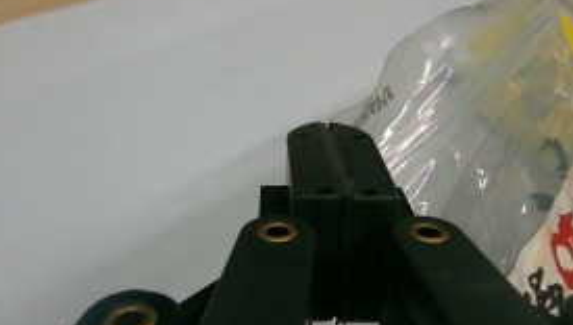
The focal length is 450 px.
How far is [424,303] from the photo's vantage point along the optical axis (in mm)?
64

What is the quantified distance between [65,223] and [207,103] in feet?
0.357

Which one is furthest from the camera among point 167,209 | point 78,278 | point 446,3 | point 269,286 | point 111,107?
point 446,3

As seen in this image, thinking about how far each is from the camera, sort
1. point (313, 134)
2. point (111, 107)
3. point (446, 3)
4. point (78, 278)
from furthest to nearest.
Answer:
1. point (446, 3)
2. point (111, 107)
3. point (78, 278)
4. point (313, 134)

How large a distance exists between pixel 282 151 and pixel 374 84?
0.092 metres

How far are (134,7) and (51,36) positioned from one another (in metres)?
0.060

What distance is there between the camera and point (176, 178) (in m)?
0.250

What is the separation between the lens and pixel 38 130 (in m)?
0.254

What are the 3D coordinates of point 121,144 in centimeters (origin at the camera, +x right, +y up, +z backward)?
(-9.3, 1.0, -25.7)

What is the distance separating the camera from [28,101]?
26.5 centimetres

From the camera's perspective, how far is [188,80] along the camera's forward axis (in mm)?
294

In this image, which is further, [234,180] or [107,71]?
[107,71]

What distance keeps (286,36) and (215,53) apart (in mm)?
55

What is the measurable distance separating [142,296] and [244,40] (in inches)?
11.06

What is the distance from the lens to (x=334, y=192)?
0.088 m

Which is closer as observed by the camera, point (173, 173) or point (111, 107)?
point (173, 173)

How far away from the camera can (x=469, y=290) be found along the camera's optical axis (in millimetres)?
62

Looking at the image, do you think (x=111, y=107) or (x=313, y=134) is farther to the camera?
(x=111, y=107)

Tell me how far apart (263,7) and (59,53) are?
14.7cm

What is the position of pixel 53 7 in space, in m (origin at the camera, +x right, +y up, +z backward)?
(-0.167, 0.111, -0.329)

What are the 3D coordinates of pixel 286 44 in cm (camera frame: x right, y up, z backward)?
(0.0, 8.4, -32.7)

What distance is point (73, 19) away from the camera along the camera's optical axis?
309mm

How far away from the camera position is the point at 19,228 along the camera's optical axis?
0.220m
